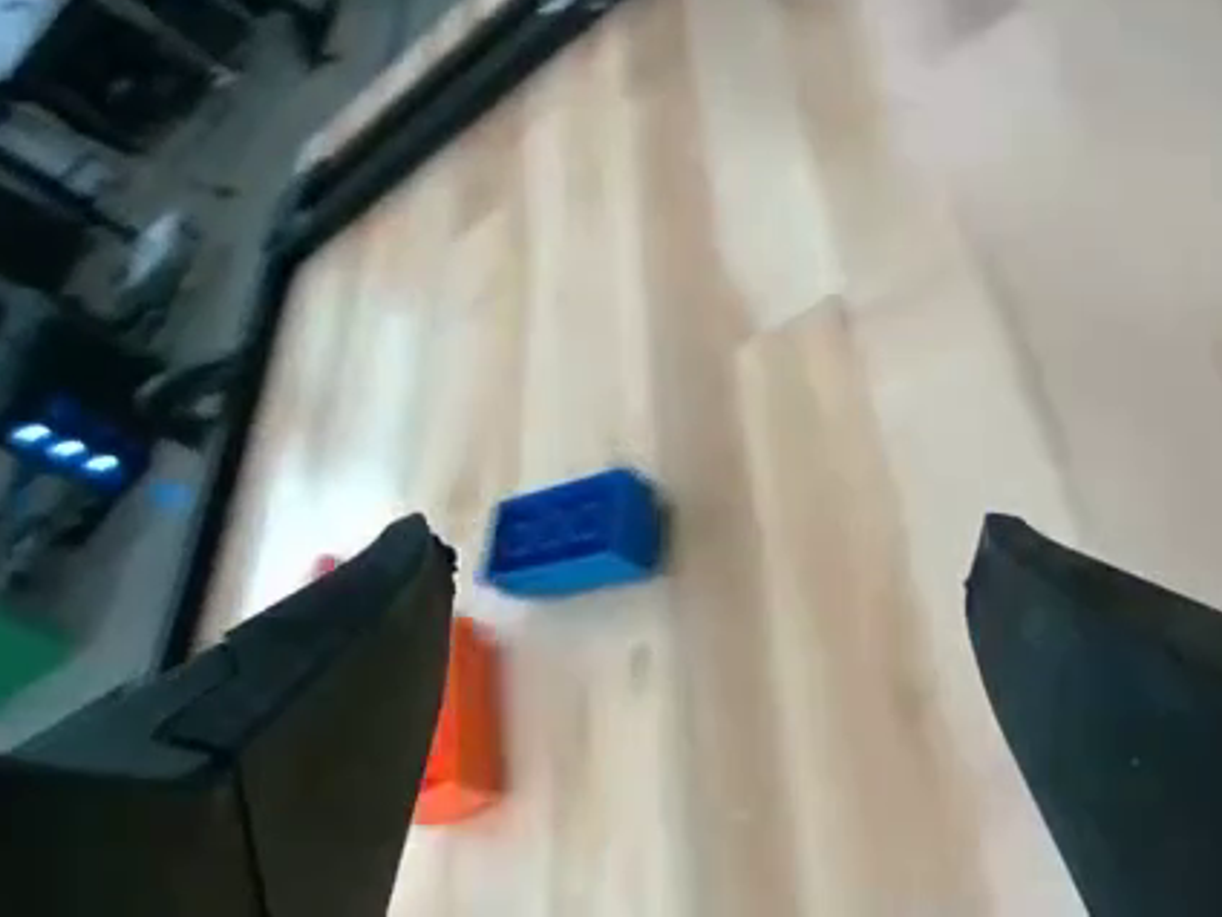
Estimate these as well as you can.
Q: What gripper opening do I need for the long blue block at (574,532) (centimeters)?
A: roughly 3.7 centimeters
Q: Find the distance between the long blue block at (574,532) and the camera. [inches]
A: 12.4 inches from the camera.
